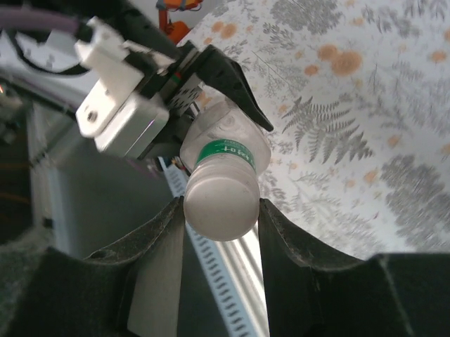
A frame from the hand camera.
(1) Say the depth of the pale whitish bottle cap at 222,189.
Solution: Close to 0.135 meters.
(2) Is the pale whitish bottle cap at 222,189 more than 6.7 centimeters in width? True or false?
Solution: False
